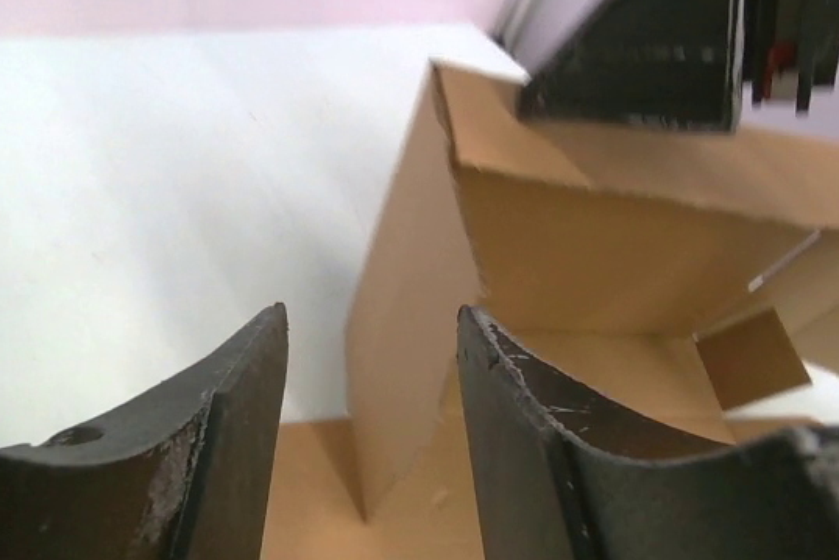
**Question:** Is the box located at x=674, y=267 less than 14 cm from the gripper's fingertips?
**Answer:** no

